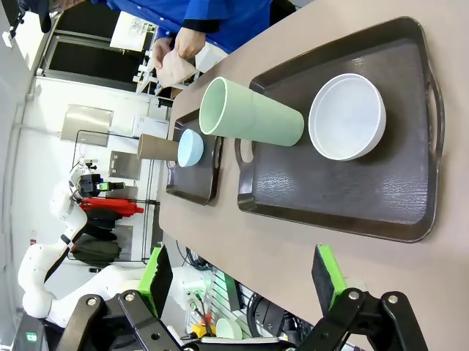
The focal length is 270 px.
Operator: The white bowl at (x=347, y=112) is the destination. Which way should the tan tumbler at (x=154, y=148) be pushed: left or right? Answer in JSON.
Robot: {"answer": "right"}
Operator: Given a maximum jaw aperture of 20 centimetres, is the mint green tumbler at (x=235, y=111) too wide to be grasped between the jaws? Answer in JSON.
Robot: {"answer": false}
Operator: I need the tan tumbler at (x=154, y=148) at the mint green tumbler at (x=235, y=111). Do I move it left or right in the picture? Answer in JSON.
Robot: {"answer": "right"}
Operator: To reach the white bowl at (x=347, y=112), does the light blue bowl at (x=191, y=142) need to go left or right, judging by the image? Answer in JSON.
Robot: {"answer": "right"}
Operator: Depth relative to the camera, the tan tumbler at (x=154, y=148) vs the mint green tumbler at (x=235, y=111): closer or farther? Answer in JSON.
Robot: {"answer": "farther"}
